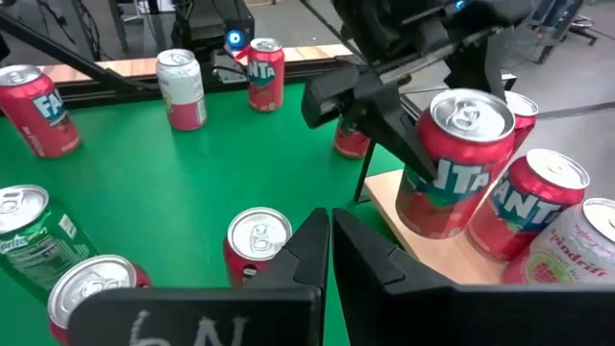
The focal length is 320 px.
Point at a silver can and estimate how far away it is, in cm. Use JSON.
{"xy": [178, 68], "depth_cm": 46.4}
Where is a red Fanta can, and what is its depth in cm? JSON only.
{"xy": [466, 123], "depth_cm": 20.5}
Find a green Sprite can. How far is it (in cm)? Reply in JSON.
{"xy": [45, 245], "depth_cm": 26.1}
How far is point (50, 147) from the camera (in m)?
0.447
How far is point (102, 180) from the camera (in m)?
0.444
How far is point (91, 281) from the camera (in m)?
0.221
